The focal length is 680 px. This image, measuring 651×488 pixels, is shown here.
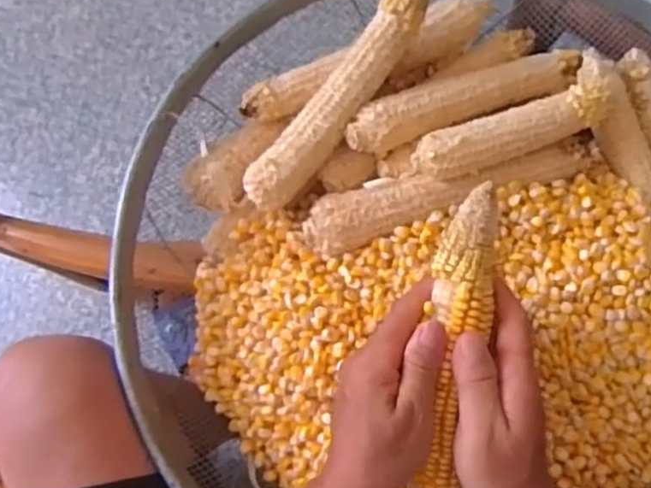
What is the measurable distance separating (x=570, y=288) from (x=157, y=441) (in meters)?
0.32

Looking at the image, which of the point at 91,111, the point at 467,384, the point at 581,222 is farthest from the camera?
the point at 91,111

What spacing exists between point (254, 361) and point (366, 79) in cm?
22.5

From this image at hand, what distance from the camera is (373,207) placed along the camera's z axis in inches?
20.29

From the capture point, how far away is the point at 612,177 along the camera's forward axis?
0.53m

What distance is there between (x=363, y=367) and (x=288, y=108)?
0.23m

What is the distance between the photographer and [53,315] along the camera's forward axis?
3.232ft

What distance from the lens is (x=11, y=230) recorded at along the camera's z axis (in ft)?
2.14

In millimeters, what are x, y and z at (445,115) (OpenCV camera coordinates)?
(92, -97, 525)

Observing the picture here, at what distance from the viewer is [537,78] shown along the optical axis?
0.54 m

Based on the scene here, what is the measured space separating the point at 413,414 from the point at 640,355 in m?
0.20

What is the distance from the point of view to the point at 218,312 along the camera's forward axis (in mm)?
539

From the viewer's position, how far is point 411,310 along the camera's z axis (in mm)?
428

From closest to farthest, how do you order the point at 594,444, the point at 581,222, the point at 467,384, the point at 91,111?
the point at 467,384, the point at 594,444, the point at 581,222, the point at 91,111

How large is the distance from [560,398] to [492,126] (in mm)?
205

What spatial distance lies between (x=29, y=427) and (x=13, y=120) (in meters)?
0.76

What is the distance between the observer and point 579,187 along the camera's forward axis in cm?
51.5

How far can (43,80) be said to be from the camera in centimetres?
110.6

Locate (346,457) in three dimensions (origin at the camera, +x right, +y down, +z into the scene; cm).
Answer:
(1.2, 12.9, 40.3)

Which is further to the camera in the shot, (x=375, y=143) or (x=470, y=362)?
(x=375, y=143)

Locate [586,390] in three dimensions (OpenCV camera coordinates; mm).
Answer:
(190, 107, 475)

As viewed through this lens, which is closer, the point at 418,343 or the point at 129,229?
the point at 418,343

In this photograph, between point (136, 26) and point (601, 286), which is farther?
point (136, 26)
